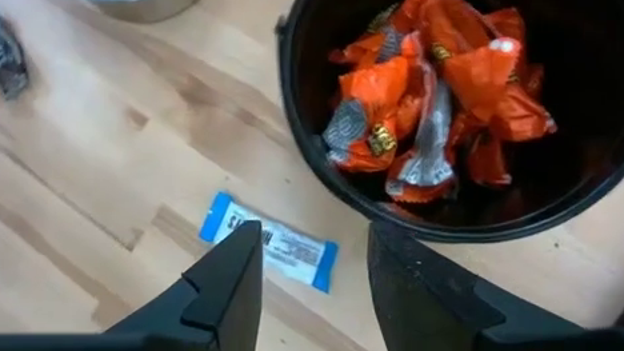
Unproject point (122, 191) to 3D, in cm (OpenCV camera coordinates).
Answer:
(-13.9, 1.2, 30.9)

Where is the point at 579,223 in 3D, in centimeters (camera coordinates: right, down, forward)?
(16.3, 2.9, 27.5)

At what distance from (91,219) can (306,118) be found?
20.3cm

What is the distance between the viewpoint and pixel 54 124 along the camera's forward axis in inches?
12.54

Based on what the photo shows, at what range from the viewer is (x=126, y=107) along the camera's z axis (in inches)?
12.31

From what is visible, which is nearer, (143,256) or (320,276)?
(320,276)

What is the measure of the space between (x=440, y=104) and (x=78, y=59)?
10.51 inches

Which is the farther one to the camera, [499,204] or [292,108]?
[499,204]

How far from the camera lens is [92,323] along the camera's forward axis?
0.306 meters

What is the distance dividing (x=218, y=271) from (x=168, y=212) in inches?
9.57

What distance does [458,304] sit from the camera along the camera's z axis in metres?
0.068

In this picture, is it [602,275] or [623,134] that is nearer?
[623,134]

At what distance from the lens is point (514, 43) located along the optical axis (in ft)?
0.654

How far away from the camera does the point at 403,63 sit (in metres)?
0.209

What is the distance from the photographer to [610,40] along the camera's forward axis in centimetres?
19.2

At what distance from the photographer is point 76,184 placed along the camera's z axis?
12.34 inches

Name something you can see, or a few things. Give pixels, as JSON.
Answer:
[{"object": "blue-and-white bar", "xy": [267, 244]}]

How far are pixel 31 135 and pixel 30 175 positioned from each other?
31 mm
